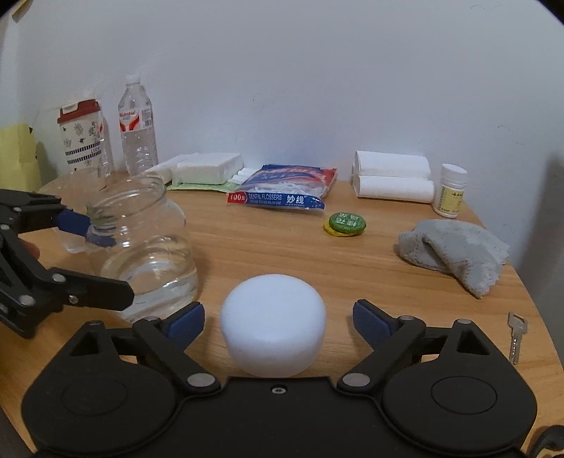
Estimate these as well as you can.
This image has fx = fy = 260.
> At which pixel can you see a wooden table, and how far away, in mm?
[264, 247], 259 mm
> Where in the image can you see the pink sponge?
No pink sponge visible.
> what is distance of the point at [151, 113] to the camera
Roughly 452 mm.
> Do you see a red-lidded tumbler anywhere? Yes or no?
Yes.
> Report the point-to-point distance between the point at [186, 289] and the point at [256, 106].
Roughly 358 mm.
